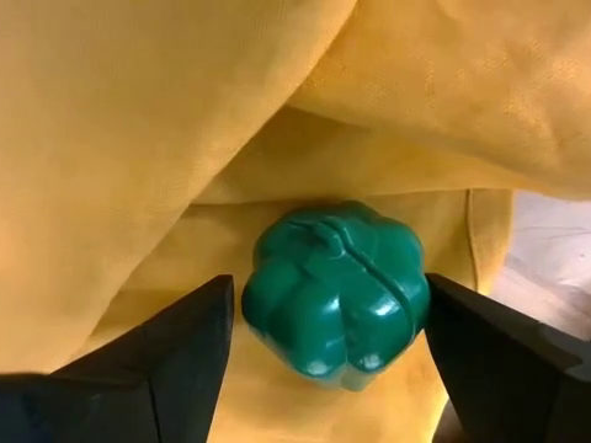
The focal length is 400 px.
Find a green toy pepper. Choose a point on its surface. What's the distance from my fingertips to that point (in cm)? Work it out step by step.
Where the fingertips would meet: at (334, 290), depth ≈ 10.9 cm
Green toy pepper: at (337, 293), depth ≈ 8.7 cm
Ahead = object depth − fingertip depth = 8.7 − 10.9 = -2.2 cm
Right of the fingertips ≈ -0.1 cm
Down from the fingertips ≈ -0.3 cm
Straight-line distance = √(ahead² + right² + down²) = √((-2.2)² + (-0.1)² + (-0.3)²) = 2.2 cm
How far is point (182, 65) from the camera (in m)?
0.071
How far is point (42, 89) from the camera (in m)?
0.081
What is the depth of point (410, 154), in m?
0.100
